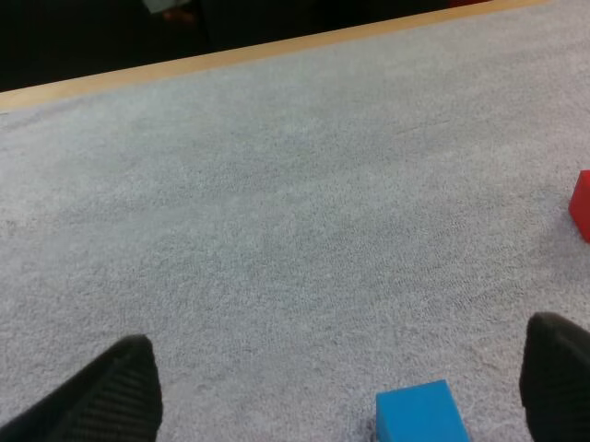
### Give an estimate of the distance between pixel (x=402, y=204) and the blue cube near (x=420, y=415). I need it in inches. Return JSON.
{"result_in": 8.6}

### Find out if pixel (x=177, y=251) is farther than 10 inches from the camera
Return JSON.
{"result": true}

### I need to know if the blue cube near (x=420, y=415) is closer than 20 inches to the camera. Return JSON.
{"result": true}

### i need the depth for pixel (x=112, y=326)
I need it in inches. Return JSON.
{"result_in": 15.0}

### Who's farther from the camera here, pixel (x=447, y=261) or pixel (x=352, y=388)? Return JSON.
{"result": "pixel (x=447, y=261)"}

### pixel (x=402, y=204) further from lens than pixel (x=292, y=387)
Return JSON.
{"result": true}

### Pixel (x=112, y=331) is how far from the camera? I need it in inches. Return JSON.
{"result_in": 14.8}

